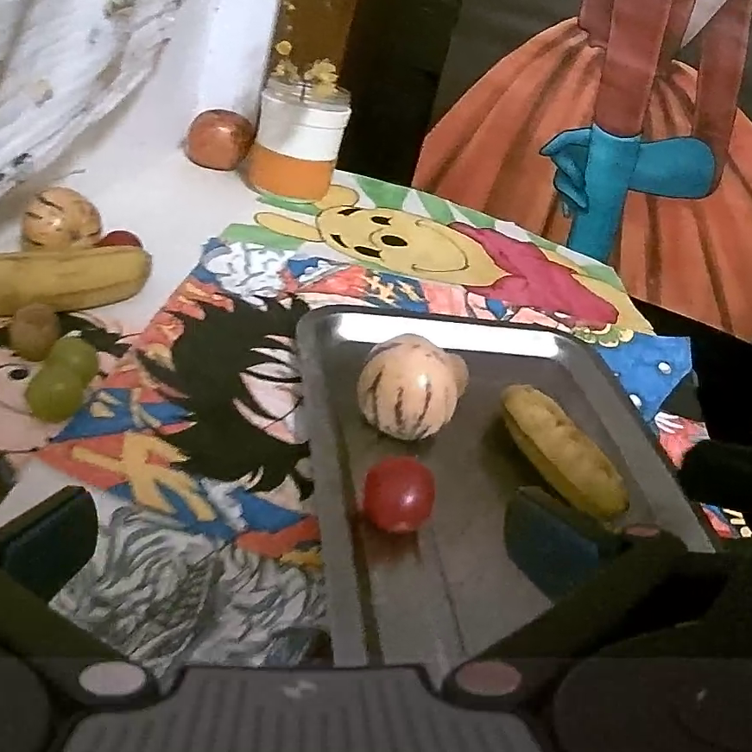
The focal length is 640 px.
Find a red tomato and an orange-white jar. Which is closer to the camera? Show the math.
Red tomato: pixel (397, 493), depth ≈ 25.2 cm
Orange-white jar: pixel (292, 161), depth ≈ 55.7 cm
Depths: 25.2 < 55.7
Closer: red tomato
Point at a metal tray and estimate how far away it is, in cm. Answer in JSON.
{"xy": [431, 598], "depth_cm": 23.1}
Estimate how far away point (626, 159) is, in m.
0.754
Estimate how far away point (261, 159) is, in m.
0.569
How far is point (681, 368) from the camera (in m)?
0.409
